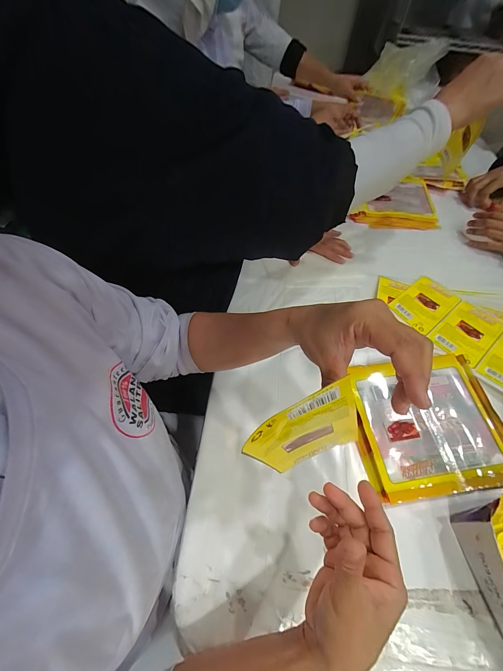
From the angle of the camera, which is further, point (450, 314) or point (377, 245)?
point (377, 245)

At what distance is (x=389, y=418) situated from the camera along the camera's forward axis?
39.3 centimetres

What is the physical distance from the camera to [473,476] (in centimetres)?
36.0

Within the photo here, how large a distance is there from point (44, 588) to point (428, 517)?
39.1cm

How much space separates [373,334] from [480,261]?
0.622 metres

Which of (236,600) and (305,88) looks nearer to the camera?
(236,600)

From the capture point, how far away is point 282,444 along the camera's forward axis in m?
0.222

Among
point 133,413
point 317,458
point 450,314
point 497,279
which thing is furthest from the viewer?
point 497,279

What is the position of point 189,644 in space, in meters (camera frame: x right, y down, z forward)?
(-0.061, 0.304, 0.285)

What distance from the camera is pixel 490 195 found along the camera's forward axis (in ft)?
2.396

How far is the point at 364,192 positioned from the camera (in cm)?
40.4

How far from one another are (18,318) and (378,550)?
0.319 meters

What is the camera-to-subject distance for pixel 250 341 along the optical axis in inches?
11.92

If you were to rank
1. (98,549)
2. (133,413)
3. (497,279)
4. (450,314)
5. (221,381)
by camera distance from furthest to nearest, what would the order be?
1. (497,279)
2. (450,314)
3. (221,381)
4. (133,413)
5. (98,549)

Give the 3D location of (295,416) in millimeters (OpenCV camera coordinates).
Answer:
(29, 54, 193)

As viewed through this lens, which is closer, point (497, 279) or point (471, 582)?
point (471, 582)

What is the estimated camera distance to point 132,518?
226mm

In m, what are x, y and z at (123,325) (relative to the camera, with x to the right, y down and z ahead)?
(-0.126, -0.010, 0.287)

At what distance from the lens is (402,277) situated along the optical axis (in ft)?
1.908

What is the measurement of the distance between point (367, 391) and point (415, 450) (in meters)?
0.091

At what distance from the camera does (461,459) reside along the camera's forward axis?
36.9 centimetres

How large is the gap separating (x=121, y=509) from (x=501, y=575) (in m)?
0.373

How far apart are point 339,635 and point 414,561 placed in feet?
0.613
